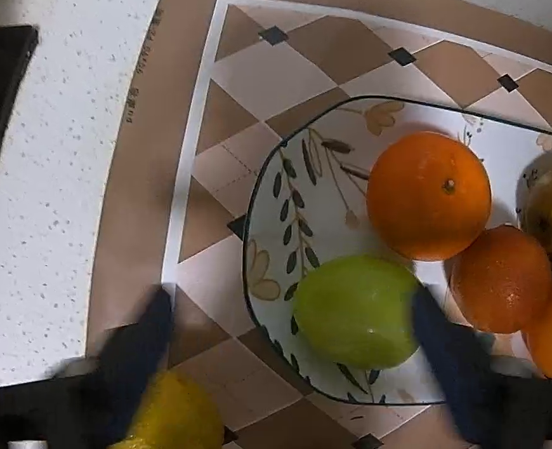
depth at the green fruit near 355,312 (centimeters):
15.2
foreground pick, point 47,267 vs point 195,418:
point 195,418
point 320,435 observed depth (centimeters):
19.9
